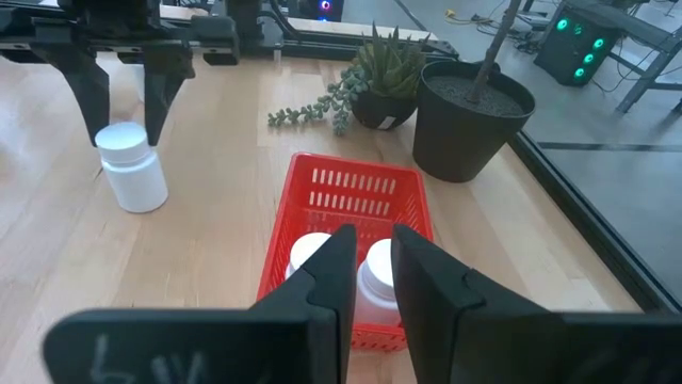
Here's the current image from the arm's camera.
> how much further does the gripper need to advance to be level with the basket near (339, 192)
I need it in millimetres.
201 millimetres.
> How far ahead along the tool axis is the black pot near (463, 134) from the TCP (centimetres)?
24.5 centimetres.
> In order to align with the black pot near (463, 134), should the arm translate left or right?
Right.
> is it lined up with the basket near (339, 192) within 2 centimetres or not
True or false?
False.
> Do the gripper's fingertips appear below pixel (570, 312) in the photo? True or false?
False.
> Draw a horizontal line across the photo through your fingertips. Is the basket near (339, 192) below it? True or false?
False.
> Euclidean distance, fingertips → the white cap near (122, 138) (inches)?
9.5 inches.
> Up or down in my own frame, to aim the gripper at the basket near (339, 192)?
Down.
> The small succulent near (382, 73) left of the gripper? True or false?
False.
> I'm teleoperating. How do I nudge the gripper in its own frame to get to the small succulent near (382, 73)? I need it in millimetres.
Right: 36 millimetres, up: 44 millimetres and forward: 316 millimetres.
